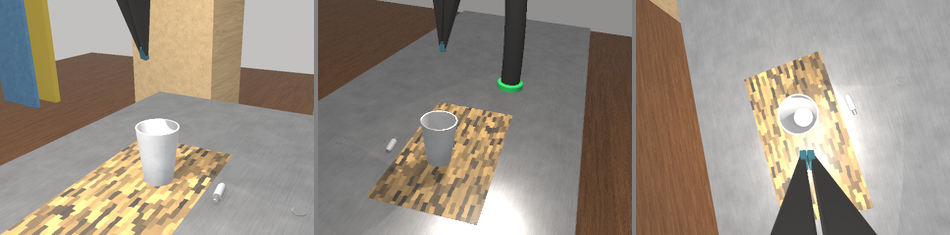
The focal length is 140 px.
(1) camera distance: the surface at x=695, y=27 less than the surface at x=800, y=72?
Solution: No.
(2) Need depth of the plug near x=851, y=104 from the camera. Report lengths in inches.
Solution: 13.9 inches.
(3) How far into the scene is the cup near x=798, y=114, counting from the camera in inches?
Solution: 15.2 inches.
